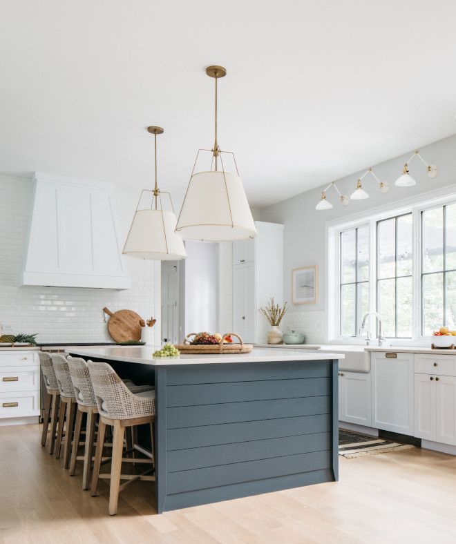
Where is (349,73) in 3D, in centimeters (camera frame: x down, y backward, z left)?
(-151, -411, -93)

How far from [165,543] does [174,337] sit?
6577 millimetres

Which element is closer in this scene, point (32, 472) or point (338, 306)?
point (32, 472)

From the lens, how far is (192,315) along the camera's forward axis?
8.96 meters

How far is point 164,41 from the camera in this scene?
3660mm

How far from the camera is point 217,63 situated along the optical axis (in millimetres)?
3951

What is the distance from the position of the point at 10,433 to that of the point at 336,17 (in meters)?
4.96

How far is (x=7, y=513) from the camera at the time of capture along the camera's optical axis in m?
3.14

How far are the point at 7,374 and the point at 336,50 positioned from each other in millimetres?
4825

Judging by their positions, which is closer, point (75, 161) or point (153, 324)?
point (75, 161)

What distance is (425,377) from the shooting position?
190 inches

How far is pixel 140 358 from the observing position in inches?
130

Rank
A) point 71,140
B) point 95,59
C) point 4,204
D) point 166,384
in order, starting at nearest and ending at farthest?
point 166,384, point 95,59, point 71,140, point 4,204

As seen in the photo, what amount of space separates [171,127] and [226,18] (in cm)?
190

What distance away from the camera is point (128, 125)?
16.9 feet

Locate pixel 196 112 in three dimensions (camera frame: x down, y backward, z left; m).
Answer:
(-1.43, -4.83, 0.28)

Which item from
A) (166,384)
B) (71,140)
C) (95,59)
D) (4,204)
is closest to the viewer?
(166,384)

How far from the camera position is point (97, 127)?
5195 mm

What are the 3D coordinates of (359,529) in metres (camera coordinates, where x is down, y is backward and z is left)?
(1.38, -2.89, -0.70)

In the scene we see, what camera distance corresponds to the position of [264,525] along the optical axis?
9.64ft

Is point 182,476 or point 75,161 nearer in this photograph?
point 182,476

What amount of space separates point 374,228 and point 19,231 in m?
4.47

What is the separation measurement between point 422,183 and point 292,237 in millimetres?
2431
